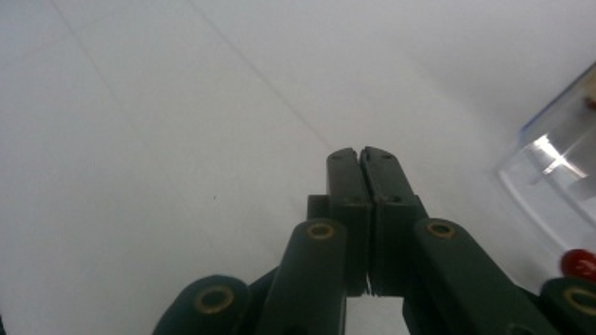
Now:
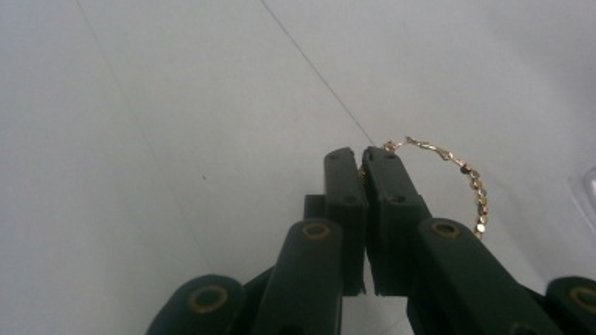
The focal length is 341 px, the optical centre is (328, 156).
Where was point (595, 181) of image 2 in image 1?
[502, 170]
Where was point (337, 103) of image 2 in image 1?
[310, 134]
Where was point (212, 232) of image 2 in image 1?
[221, 242]
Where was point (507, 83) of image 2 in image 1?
[433, 108]
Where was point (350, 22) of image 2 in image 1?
[313, 75]
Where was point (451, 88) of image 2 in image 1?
[394, 115]
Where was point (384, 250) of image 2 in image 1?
on the gripper
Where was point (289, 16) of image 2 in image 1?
[266, 73]
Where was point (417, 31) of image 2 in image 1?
[364, 78]
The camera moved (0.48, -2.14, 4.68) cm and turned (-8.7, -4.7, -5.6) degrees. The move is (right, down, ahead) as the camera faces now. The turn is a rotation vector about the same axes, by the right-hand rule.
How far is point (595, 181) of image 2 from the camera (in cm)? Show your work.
Same point in image 1: (502, 170)
Lens distortion: small
Corrected for the turn = (502, 170) rotated by (8.7, 4.7, 5.6) degrees = (539, 137)
Parallax in x = 539 - 595 = -56 px
Pixels from centre = 539 - 328 = 211 px
Depth = (focal length * move right - pixels from centre * move ahead) / parallax = (341 * 0.48 - 211 * 4.68) / (-56) = (163.68 - 987.48) / (-56) = -823.8 / (-56) = 14.7 cm
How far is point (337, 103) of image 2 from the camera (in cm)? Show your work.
Same point in image 1: (310, 134)
Lens distortion: small
Corrected for the turn = (310, 134) rotated by (8.7, 4.7, 5.6) degrees = (343, 81)
Parallax in y = 81 - 103 = -22 px
Pixels from centre = 81 - 156 = -75 px
Depth = (focal length * move down - pixels from centre * move ahead) / parallax = (341 * (-2.14) - (-75) * 4.68) / (-22) = (-729.74 - (-351)) / (-22) = -378.74 / (-22) = 17.2 cm
